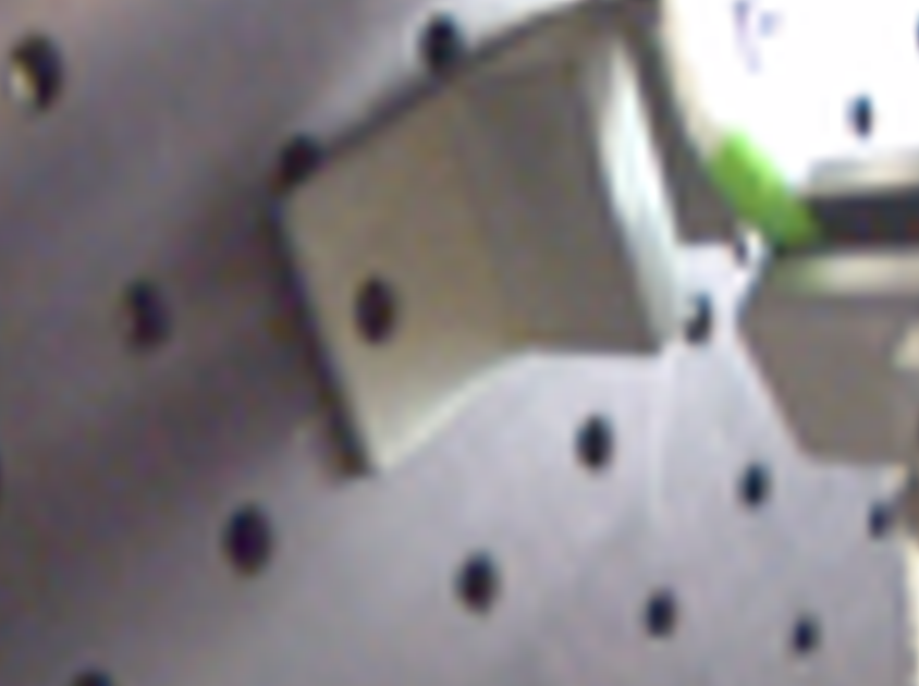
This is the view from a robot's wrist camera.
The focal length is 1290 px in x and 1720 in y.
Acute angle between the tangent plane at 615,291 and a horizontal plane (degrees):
87°
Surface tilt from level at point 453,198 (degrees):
1°
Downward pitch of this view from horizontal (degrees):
56°
